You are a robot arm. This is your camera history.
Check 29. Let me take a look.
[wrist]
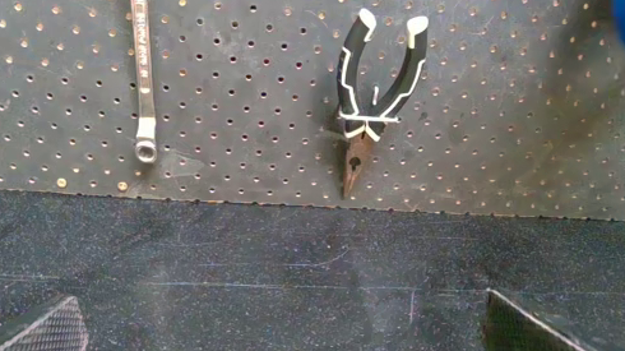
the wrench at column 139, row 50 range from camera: 293 millimeters
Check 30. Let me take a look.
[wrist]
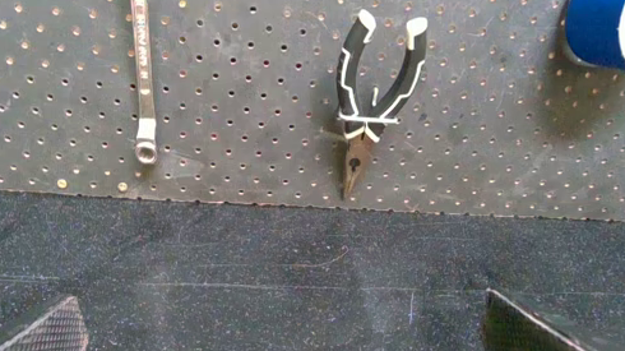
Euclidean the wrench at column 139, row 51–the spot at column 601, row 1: 334 millimeters
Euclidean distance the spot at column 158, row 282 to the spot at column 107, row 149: 124 millimeters
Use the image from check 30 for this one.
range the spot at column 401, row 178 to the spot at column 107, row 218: 258 millimeters
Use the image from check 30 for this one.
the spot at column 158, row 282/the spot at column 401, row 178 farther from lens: the spot at column 401, row 178
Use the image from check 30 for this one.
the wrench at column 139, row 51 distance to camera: 294 millimeters
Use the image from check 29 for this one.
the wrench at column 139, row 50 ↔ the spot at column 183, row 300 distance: 183 millimeters
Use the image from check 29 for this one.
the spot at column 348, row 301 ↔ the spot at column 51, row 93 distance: 275 millimeters
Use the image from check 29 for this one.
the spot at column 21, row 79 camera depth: 293 millimeters
